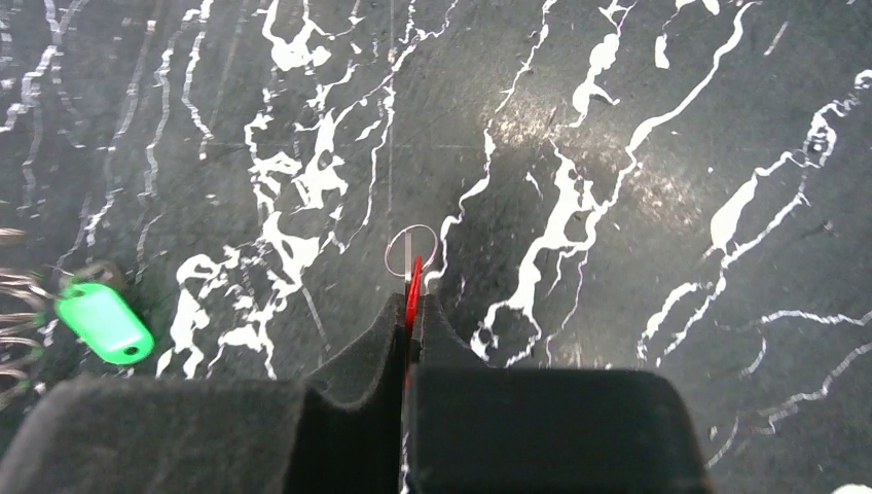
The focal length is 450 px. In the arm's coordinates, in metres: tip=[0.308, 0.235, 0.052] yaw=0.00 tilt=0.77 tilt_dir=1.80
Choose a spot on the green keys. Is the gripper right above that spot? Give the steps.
Green keys: pixel (104, 322)
Spot straight below the gripper: (436, 281)
Error right in the picture ≈ -0.156 m
Error up in the picture ≈ -0.022 m
Picture right, in the arm's axes = (cos(yaw), sin(yaw)) = (cos(0.00), sin(0.00)) = (1.000, 0.000)
Picture up, in the arm's axes = (-sin(yaw), cos(yaw)) = (0.000, 1.000)
Move = error right × picture right + error up × picture up = -0.156 × (1.000, 0.000) + (-0.022) × (0.000, 1.000) = (-0.156, -0.022) m
New position = tip + move = (0.308, 0.235) + (-0.156, -0.022) = (0.152, 0.213) m
Distance to move = √((-0.156)² + (-0.022)²) = 0.158 m
Lined up (within 0.02 m)? 0.158 ≥ 0.02, so no
